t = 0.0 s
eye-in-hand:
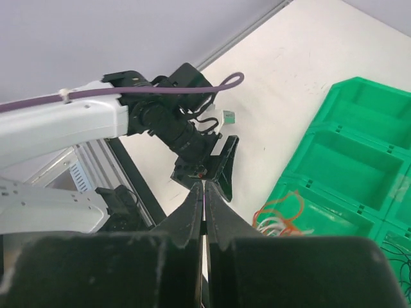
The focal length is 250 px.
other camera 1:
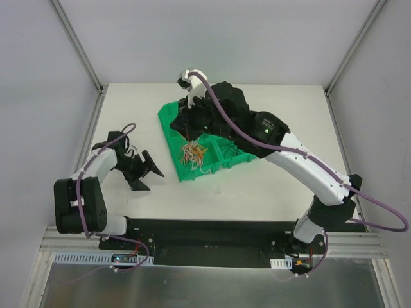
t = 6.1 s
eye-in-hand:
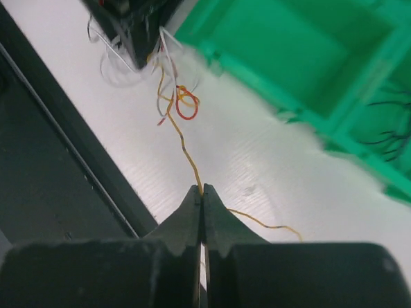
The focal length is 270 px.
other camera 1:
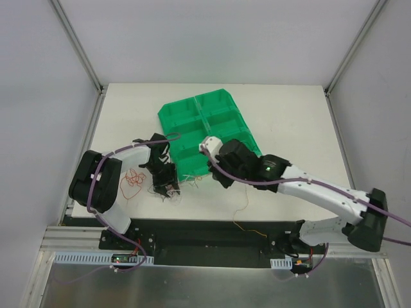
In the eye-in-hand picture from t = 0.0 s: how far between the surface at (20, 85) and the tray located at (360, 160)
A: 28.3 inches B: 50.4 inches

A

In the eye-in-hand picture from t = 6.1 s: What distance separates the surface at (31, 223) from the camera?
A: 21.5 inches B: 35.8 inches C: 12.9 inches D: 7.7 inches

C

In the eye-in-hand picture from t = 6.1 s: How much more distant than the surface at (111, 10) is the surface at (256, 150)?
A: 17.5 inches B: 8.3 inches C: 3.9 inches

C

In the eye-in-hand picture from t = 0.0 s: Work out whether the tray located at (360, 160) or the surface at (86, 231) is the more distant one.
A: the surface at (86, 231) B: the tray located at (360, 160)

B

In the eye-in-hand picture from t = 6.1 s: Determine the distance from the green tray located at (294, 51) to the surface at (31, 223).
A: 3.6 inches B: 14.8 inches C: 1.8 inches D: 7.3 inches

B

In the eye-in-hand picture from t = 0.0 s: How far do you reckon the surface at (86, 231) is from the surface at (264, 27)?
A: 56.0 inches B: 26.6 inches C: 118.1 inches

B

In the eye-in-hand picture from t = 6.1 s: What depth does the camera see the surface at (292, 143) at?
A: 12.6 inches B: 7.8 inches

A

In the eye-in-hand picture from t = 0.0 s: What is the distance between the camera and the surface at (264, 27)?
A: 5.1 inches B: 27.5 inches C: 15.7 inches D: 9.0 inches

B

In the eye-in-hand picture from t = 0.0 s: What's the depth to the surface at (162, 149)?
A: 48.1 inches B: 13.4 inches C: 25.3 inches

C

